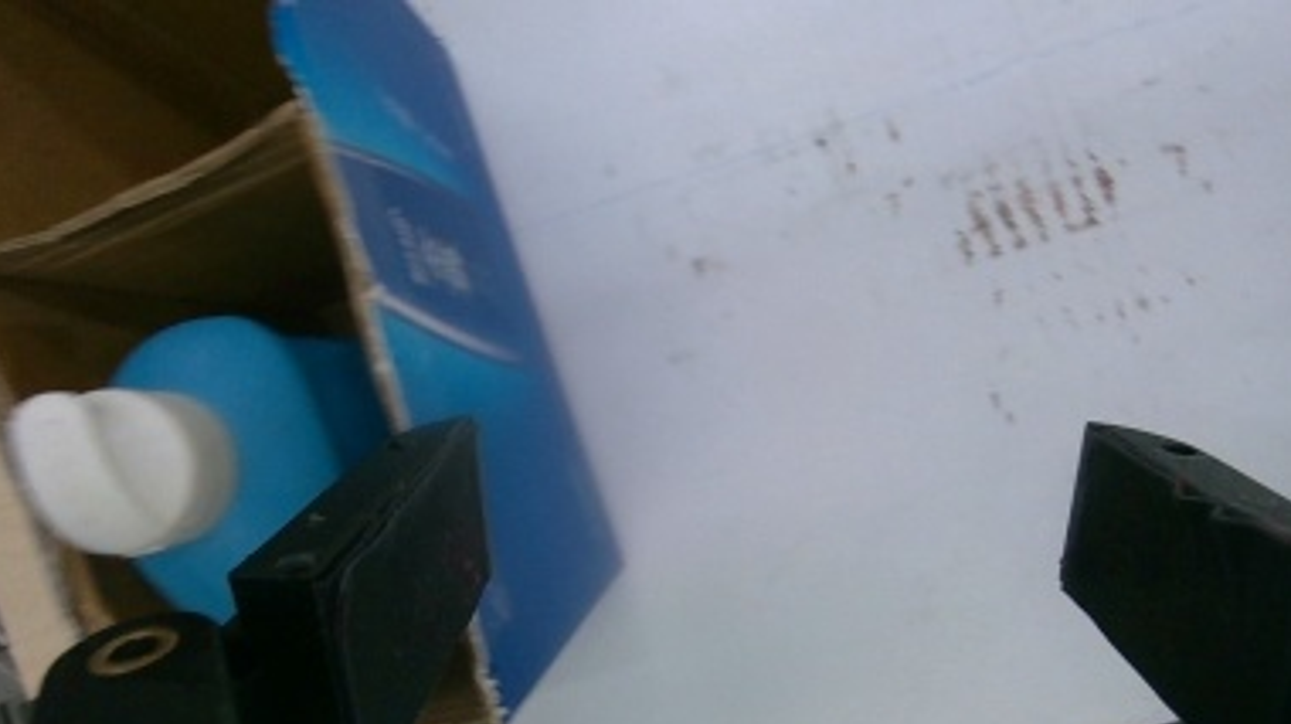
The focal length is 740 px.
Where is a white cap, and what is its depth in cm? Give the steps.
Pixel: (120, 453)
Endpoints: (122, 392), (122, 555)
Size in the image = 555 - 392 = 163 px
Real size: about 3.2 cm
Distance = focal length * real size / size in the image = 740 * 3.2 / 163 = 14.5 cm
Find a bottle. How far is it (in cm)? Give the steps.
Pixel: (171, 463)
Endpoints: (90, 550), (277, 334)
Size in the image = sqrt((277 - 90)^2 + (550 - 334)^2) = 286 px
Real size: about 6.0 cm
Distance = focal length * real size / size in the image = 740 * 6.0 / 286 = 15.5 cm
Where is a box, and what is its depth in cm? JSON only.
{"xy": [205, 185], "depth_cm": 17.8}
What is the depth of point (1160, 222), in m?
0.320
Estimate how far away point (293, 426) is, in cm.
17.1
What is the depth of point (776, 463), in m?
0.331
